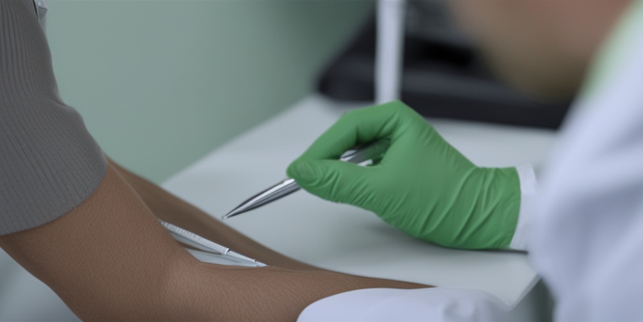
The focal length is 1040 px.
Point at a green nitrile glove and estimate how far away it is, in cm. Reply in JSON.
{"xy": [412, 179], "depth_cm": 81.4}
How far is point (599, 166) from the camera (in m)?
0.525
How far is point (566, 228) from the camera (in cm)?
54.1
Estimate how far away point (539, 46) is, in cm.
48.4
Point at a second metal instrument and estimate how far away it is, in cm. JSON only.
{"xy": [292, 187], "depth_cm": 81.6}
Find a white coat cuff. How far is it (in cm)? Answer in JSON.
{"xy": [525, 207], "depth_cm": 82.6}
